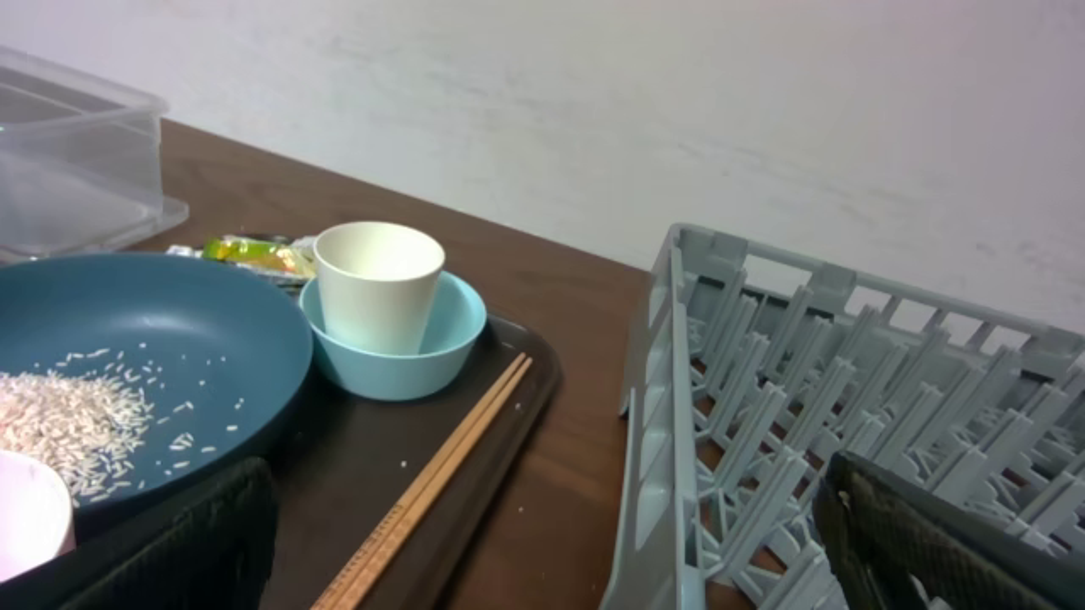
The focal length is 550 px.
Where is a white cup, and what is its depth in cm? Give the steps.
Pixel: (378, 256)
Endpoints: (356, 346), (386, 224)
Size in pixels = sqrt((386 - 356)^2 + (346 - 224)^2) = 126 px
True size: about 8.1 cm
Distance = focal length * true size / size in pixels = 550 * 8.1 / 126 = 35.4 cm
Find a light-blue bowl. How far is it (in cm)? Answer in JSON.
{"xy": [375, 375], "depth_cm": 33.0}
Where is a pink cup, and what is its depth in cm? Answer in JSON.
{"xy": [36, 500], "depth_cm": 16.0}
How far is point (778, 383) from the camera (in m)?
0.45
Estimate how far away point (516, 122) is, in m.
0.59
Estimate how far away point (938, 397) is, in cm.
36.8
